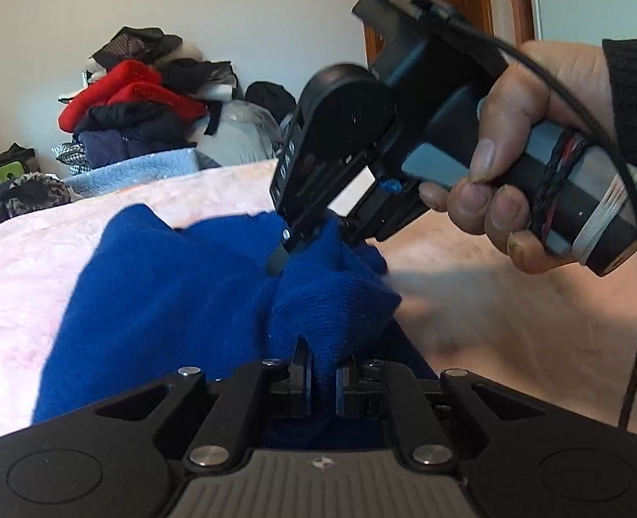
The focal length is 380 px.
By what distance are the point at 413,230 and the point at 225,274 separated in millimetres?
176

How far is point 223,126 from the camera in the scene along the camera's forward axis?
1.68 metres

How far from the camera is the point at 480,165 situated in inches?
5.63

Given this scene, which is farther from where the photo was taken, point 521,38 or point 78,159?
point 78,159

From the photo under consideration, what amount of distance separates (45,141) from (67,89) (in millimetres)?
387

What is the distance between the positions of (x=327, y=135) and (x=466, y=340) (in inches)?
5.32

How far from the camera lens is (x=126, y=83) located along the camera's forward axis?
1.32 meters

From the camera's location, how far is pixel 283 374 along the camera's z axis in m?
0.10

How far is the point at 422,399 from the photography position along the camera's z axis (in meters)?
0.08

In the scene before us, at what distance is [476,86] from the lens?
0.15 m

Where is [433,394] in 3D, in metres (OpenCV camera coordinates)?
(0.029, 0.035, 0.089)

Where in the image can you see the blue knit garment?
[164, 301]

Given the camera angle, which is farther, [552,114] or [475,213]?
[475,213]

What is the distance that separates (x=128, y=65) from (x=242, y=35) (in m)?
0.82

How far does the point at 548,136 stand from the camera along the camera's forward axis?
12.7 centimetres

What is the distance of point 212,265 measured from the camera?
24.0cm

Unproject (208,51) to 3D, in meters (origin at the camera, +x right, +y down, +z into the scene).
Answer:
(-0.634, -1.187, 1.887)

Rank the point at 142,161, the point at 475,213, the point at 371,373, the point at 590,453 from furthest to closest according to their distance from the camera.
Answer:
the point at 142,161 > the point at 475,213 > the point at 371,373 > the point at 590,453
